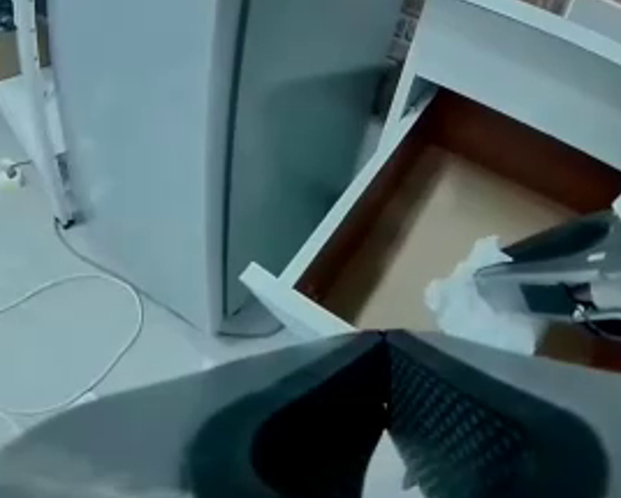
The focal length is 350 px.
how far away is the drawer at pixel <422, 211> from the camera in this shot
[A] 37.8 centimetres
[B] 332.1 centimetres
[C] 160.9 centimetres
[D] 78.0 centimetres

A

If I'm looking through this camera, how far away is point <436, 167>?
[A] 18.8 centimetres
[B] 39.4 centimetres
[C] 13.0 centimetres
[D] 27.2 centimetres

B

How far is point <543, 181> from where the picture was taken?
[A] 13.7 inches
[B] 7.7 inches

A

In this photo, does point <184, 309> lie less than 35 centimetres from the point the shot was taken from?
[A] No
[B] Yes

A

